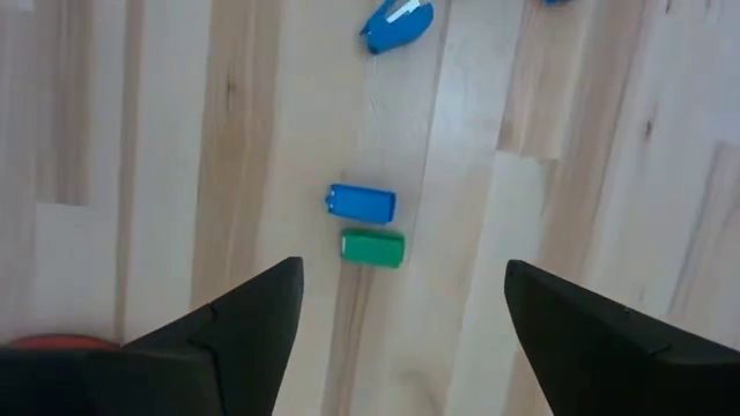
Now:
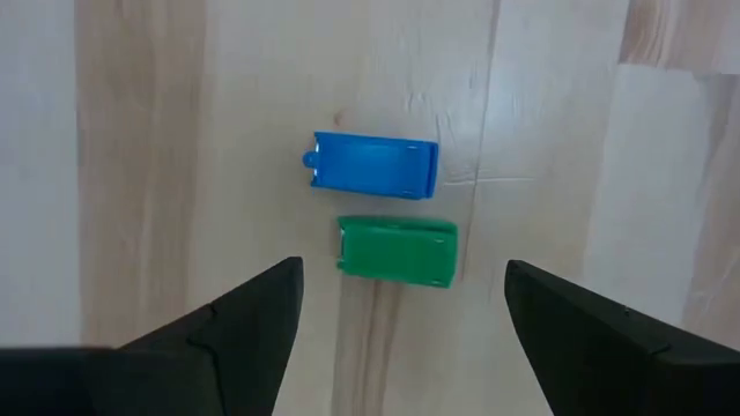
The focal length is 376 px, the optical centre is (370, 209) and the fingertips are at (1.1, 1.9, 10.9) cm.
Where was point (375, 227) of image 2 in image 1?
[361, 236]
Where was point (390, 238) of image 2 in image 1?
[370, 243]
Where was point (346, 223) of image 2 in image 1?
[346, 233]
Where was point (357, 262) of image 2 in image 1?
[351, 255]
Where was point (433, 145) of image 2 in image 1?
[393, 194]
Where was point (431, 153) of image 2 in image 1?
[392, 199]
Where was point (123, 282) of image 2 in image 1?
[215, 264]
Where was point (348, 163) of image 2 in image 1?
[349, 203]
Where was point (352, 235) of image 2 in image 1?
[349, 240]
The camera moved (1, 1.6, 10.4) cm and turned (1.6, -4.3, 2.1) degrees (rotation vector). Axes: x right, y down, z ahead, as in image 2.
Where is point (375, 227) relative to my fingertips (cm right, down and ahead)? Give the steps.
Same point in image 1: (361, 236)
Lens distortion: small
Without the rotation = (361, 236) rotated by (-1.6, 4.3, -2.1) degrees = (390, 246)
Parallax in y = 246 - 227 = 19 px
Pixels from centre = 246 - 209 = 37 px
Depth = (focal length * move down - pixels from centre * move ahead) / parallax = (376 * 1.6 - 37 * 10.4) / 19 = (601.6 - 384.8) / 19 = 216.8 / 19 = 11.4 cm
Right of the camera = (x - centre x) * depth / focal length = (375 - 370) * 11.4 / 376 = 0.2 cm
Down from the camera = (y - centre y) * depth / focal length = (227 - 209) * 11.4 / 376 = 0.5 cm
From the fingertips = (right, down, depth) - fingertips = (0.2, 0.5, 11.4) - (1.1, 1.9, 10.9) = (-0.9, -1.4, 0.5) cm
Would the fingertips close on that exact spot? maybe
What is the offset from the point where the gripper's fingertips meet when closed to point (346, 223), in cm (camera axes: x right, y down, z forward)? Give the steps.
Same point in image 1: (346, 233)
Lens distortion: small
Without the rotation = (346, 233) rotated by (-1.6, 4.3, -2.1) degrees = (375, 244)
Parallax in x = 375 - 346 = 29 px
Pixels from centre = 375 - 370 = 5 px
Depth = (focal length * move right - pixels from centre * move ahead) / parallax = (376 * 1 - 5 * 10.4) / 29 = (376 - 52) / 29 = 324 / 29 = 11.2 cm
Right of the camera = (x - centre x) * depth / focal length = (346 - 370) * 11.2 / 376 = -0.7 cm
Down from the camera = (y - centre y) * depth / focal length = (223 - 209) * 11.2 / 376 = 0.4 cm
From the fingertips = (right, down, depth) - fingertips = (-0.7, 0.4, 11.2) - (1.1, 1.9, 10.9) = (-1.8, -1.5, 0.3) cm
Would the fingertips close on that exact spot? maybe
